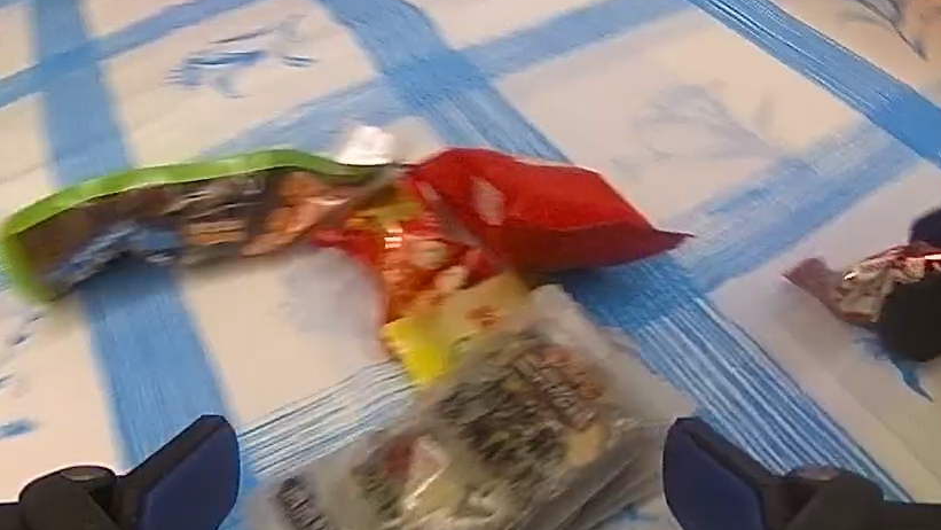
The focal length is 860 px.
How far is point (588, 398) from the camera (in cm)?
15.7
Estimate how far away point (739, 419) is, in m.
0.176
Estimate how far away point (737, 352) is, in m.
0.190
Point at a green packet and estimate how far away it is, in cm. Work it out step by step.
Location: (243, 203)
Edge pixels: (185, 165), (205, 260)
Size in pixels = sqrt((205 - 185)**2 + (260 - 165)**2) = 97 px
Physical size ~ 2.6 cm
Depth = focal length * physical size / size in pixels = 860 * 2.6 / 97 = 23.1 cm
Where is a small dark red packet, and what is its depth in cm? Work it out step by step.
Location: (542, 218)
Edge pixels: (426, 197), (676, 245)
Size in pixels = sqrt((676 - 426)**2 + (245 - 197)**2) = 255 px
Physical size ~ 6.1 cm
Depth = focal length * physical size / size in pixels = 860 * 6.1 / 255 = 20.6 cm
